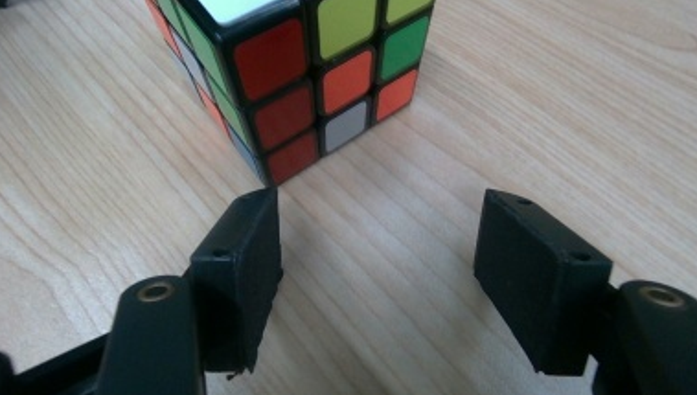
Input: What's the distance to the cube at (295, 68) from the camera position (inches)? Leave out the unit.
Output: 3.0
Input: The spot at pixel (469, 390) vs the spot at pixel (600, 177), which is nearer the lens?
Output: spot at pixel (469, 390)
Input: i need the depth for the spot at pixel (422, 173)
Measure in inches. Leave out the unit.
Output: 4.8
